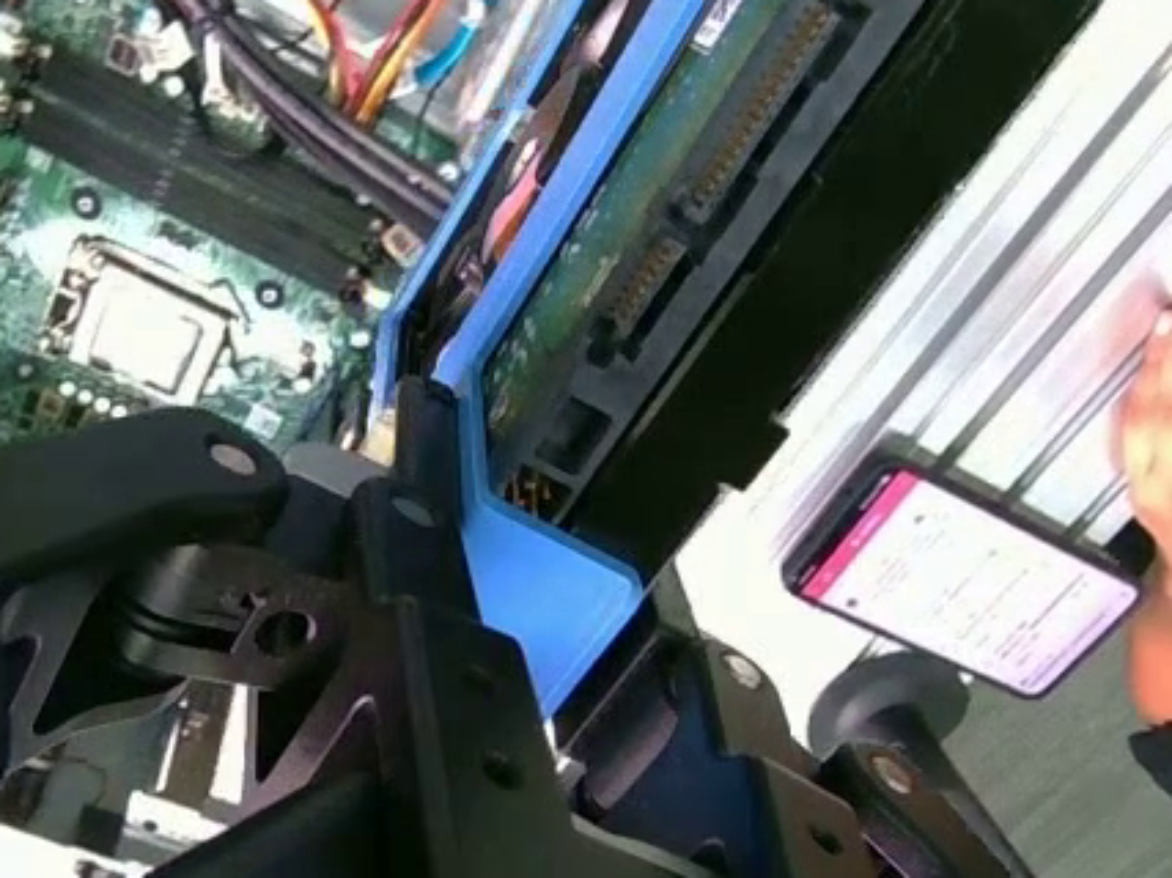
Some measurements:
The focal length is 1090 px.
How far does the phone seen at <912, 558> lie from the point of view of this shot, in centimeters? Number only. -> 49.2
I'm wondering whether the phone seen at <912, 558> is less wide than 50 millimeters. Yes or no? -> no
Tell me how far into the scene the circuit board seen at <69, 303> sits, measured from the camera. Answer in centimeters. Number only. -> 41.7
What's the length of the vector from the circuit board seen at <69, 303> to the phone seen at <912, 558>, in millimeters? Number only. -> 378
